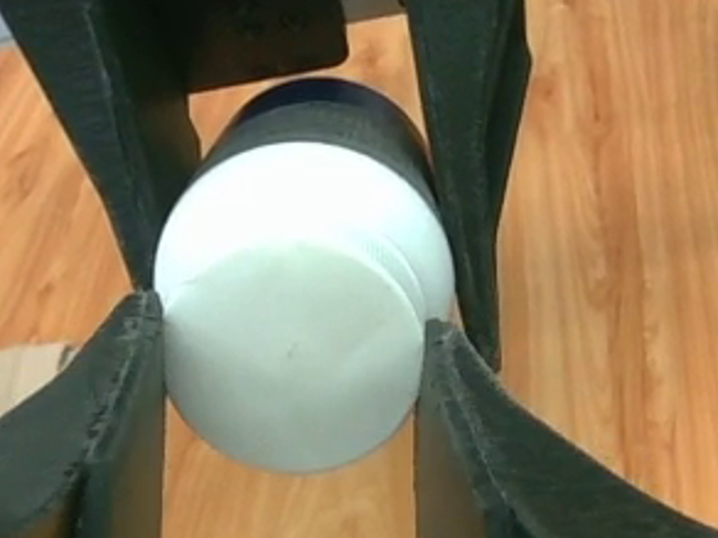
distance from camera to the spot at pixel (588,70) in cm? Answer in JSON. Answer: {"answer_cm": 50.7}
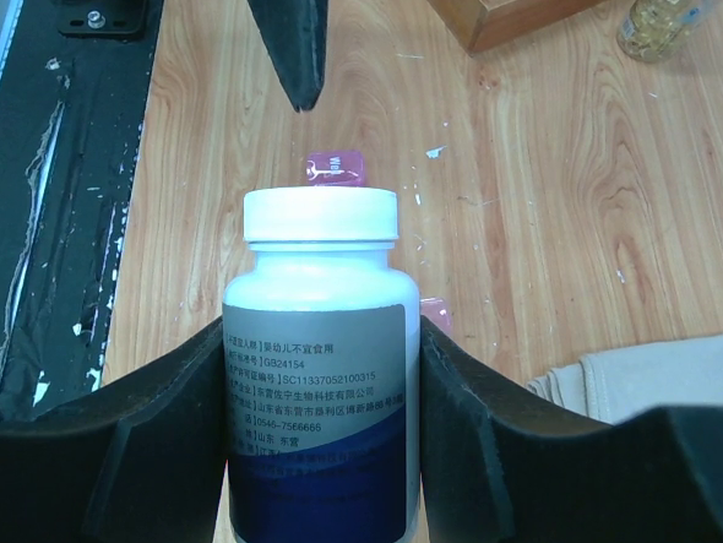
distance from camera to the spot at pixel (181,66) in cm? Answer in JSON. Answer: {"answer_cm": 38.0}
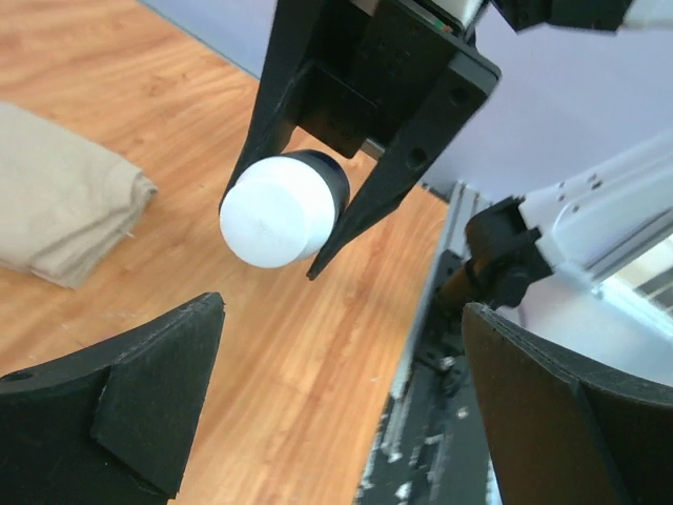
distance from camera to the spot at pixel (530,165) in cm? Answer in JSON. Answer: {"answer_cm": 68.4}
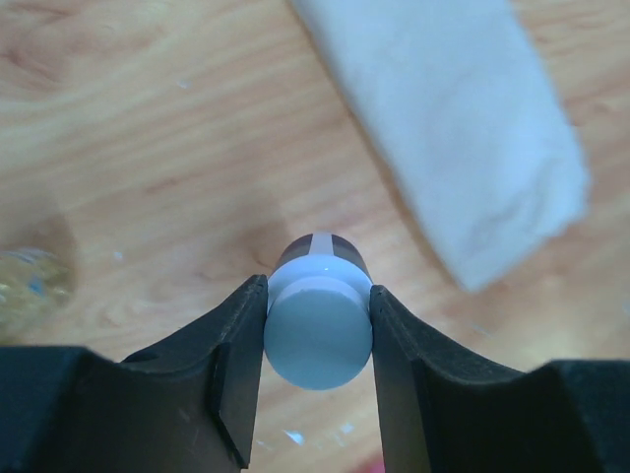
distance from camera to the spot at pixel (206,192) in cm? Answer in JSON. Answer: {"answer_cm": 27.3}
